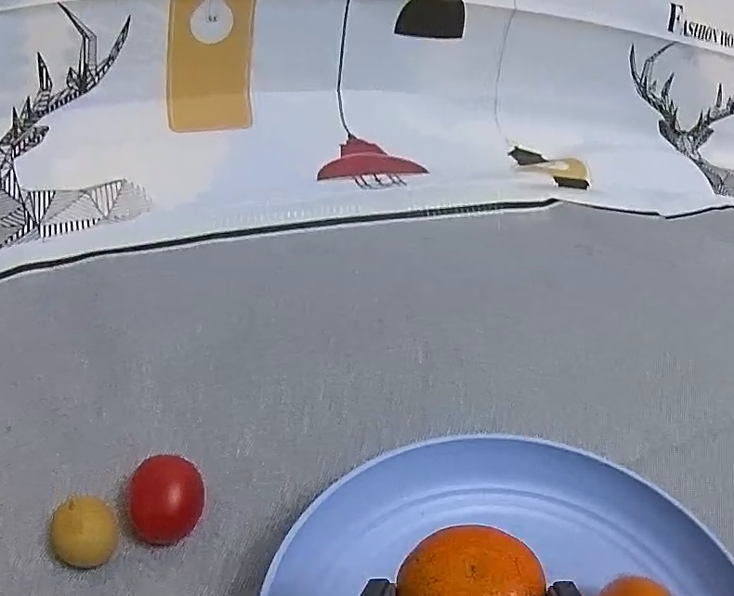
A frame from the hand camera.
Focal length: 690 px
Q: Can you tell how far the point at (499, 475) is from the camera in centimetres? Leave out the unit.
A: 27.3
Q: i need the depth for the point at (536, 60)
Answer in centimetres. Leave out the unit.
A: 56.0
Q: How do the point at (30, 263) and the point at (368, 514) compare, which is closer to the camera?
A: point at (368, 514)
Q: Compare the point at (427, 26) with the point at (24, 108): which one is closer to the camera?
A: point at (24, 108)
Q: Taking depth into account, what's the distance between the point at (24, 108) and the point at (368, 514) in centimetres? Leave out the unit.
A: 37.0
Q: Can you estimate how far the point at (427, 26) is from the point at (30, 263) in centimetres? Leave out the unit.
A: 33.8
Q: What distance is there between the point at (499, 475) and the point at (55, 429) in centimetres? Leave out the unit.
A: 19.1
